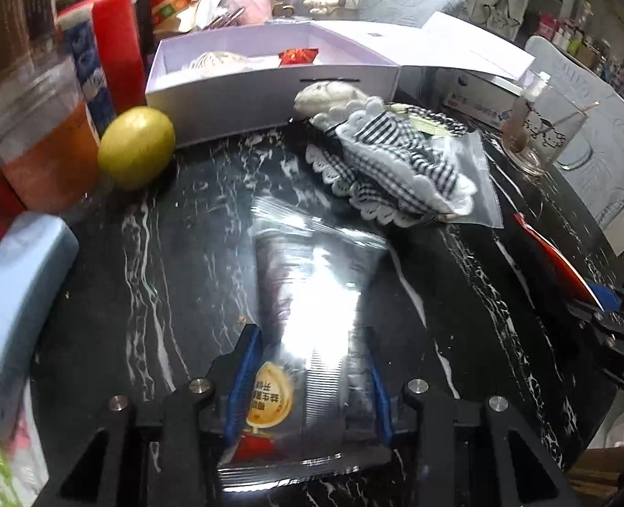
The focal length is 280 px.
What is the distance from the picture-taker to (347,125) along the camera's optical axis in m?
0.148

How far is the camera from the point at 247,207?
0.171 meters

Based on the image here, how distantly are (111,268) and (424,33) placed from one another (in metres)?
0.526

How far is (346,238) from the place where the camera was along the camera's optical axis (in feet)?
0.519

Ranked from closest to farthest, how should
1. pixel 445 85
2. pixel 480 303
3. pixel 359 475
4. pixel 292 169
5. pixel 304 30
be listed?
1. pixel 359 475
2. pixel 480 303
3. pixel 292 169
4. pixel 445 85
5. pixel 304 30

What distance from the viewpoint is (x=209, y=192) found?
176mm

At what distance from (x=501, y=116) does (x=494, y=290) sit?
0.279 meters

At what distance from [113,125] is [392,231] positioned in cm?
19.6

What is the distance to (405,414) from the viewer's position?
0.213ft

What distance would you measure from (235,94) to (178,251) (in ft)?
0.420

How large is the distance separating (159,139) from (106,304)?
0.107 meters

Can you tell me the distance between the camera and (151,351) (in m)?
0.116

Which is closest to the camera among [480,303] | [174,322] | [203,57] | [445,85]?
[174,322]

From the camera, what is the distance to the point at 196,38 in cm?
27.5

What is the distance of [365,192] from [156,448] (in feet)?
0.573

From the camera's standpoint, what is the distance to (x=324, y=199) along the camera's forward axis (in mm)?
181

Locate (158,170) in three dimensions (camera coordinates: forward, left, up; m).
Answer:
(0.163, 0.103, 0.056)

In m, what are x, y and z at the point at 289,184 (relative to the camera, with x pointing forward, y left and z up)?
(0.186, 0.015, 0.047)

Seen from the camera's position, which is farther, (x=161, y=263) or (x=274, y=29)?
(x=274, y=29)

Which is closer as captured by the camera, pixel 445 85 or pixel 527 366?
pixel 527 366

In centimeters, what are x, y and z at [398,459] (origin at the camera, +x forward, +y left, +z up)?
(9.9, -4.1, -9.4)

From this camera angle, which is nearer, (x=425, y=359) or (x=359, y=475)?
(x=359, y=475)

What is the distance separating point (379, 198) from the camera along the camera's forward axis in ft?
0.501
